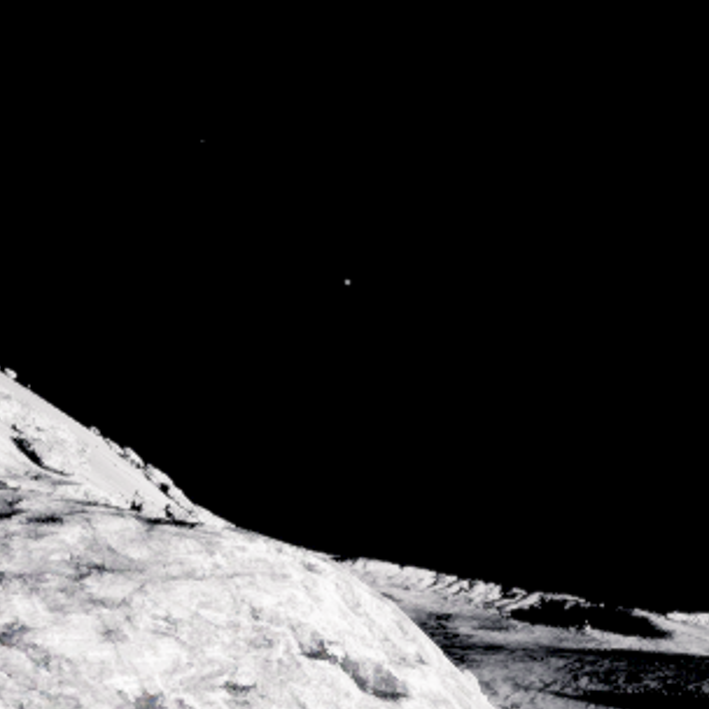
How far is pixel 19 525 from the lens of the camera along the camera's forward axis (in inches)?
267

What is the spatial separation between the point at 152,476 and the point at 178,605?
931 inches

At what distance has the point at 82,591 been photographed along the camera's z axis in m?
5.91

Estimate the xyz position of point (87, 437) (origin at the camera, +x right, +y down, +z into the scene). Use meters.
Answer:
(-8.77, 2.81, 23.53)

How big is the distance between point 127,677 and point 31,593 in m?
1.09

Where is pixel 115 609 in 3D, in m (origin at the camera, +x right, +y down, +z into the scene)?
(-2.00, 2.14, 5.82)

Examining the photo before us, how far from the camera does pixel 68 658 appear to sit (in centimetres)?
502

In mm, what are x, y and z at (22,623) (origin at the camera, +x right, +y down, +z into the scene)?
(-2471, 2007, 5112)

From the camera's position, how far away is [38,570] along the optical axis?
599 centimetres

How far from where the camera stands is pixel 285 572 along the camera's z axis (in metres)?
7.59

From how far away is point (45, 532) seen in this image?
266 inches

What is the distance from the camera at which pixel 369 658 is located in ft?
23.8

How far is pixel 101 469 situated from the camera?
18.6 meters

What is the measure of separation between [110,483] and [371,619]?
37.6 feet

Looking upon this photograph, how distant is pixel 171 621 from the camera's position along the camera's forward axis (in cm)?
603

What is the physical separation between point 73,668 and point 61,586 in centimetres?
104

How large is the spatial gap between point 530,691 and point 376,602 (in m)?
65.4
